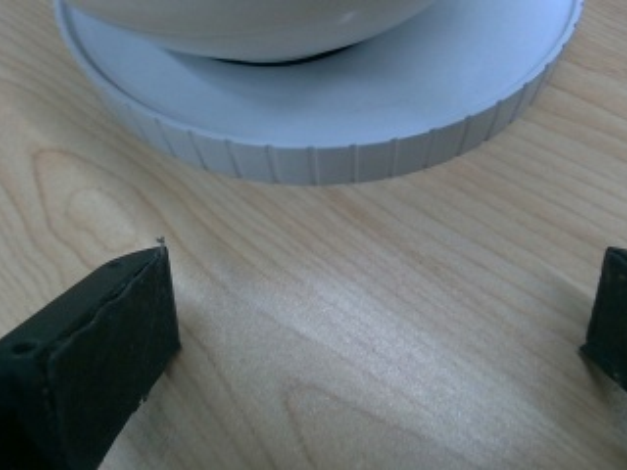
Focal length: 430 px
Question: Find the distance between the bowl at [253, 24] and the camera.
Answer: Around 81mm

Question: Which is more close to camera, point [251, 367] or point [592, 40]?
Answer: Point [251, 367]

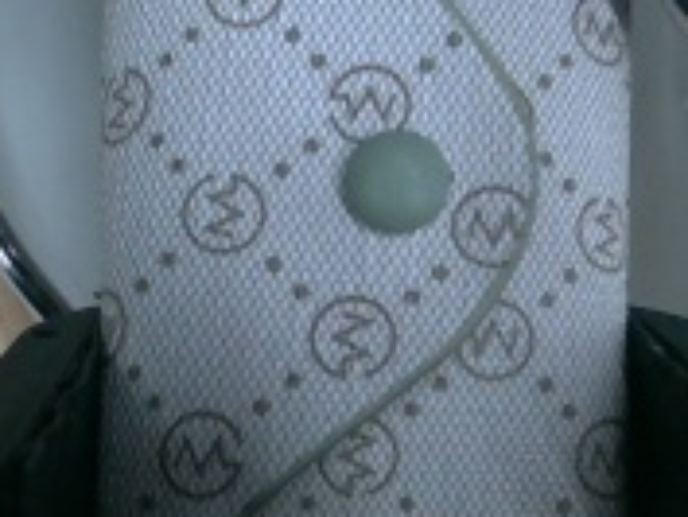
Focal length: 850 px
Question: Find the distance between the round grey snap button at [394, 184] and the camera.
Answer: Around 78mm

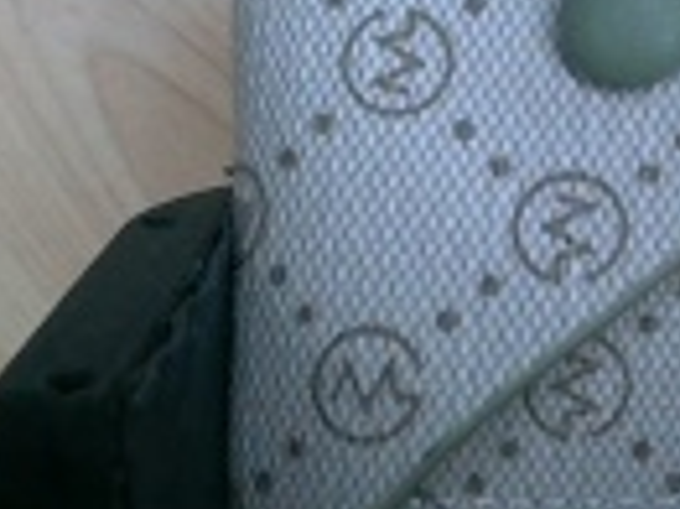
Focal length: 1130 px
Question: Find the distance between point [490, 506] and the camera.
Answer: Around 78mm

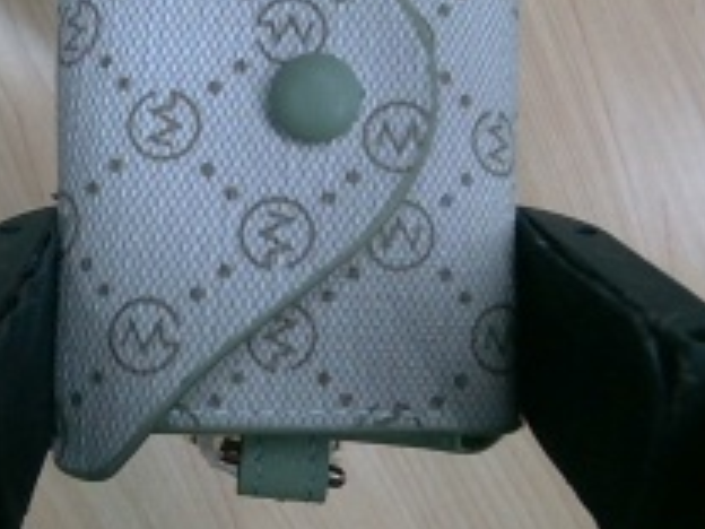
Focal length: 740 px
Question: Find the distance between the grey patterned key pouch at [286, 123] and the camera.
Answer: Around 78mm

